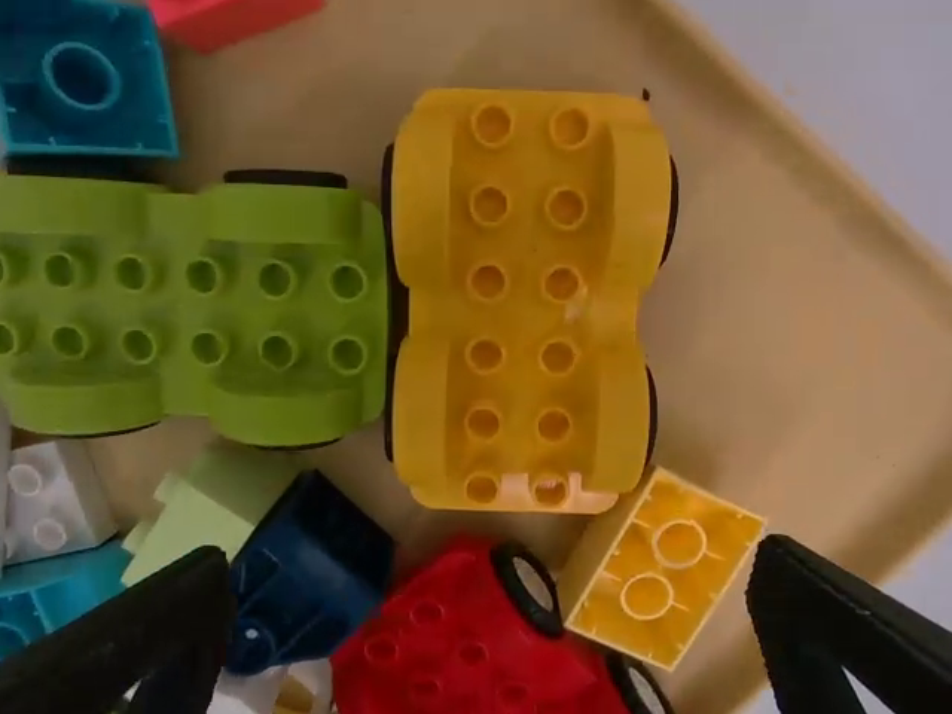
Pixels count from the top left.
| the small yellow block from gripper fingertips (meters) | 0.067 |
